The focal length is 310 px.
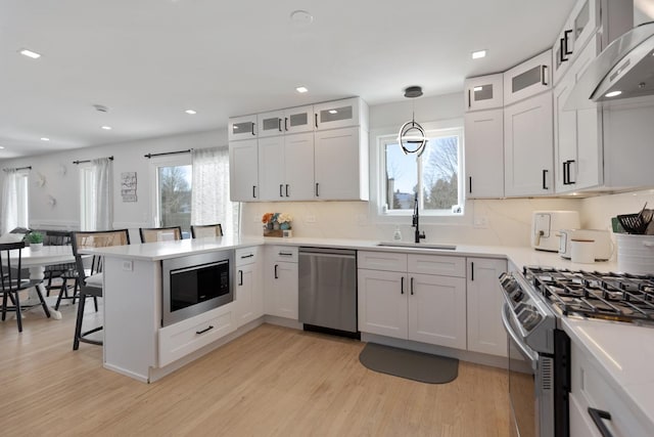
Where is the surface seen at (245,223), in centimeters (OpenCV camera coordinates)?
(-113, 7, 427)

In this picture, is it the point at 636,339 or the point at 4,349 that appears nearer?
the point at 636,339

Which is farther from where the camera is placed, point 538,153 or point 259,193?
point 259,193

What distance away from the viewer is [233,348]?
2.79 m

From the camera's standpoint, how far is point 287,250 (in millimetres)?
3203

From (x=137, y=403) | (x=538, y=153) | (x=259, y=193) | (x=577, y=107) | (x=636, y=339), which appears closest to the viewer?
(x=636, y=339)

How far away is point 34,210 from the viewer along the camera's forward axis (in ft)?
21.4

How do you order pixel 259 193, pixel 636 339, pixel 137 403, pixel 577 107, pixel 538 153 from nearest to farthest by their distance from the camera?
pixel 636 339 < pixel 577 107 < pixel 137 403 < pixel 538 153 < pixel 259 193

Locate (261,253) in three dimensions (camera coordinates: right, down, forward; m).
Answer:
(-0.71, 0.37, 3.30)

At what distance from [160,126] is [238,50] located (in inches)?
105

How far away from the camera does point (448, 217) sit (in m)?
3.16

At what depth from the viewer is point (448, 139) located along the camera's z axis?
325 centimetres

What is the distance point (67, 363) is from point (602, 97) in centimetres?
390

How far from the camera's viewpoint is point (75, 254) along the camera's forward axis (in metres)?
2.58

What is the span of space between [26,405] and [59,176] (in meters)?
5.81

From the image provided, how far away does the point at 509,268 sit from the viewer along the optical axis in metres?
2.24

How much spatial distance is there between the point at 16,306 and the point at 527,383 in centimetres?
438

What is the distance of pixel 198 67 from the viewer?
2.62 m

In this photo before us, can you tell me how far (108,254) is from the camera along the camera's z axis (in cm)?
225

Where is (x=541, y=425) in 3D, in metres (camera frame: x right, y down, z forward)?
(0.74, 0.71, 1.06)

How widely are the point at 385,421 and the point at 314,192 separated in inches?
88.6

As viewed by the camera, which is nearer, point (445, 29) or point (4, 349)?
point (445, 29)

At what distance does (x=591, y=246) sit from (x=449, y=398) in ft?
4.31
